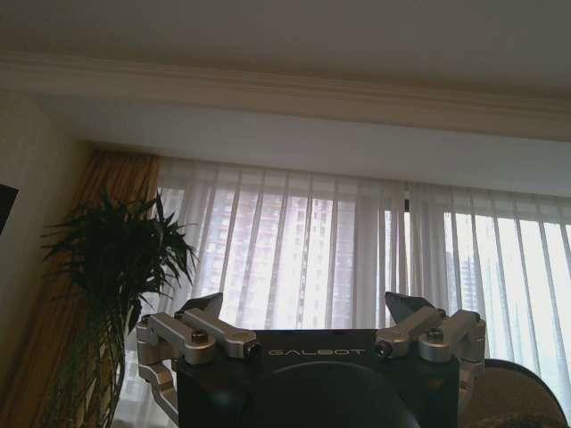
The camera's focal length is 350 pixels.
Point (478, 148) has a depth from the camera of 2.05m.
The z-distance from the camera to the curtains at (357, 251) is 2.57m.
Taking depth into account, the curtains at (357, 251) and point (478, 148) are 1.03m apart.
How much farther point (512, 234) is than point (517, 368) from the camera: 0.92m.
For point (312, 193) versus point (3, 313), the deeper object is point (312, 193).
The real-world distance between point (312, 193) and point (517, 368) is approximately 1.66m.
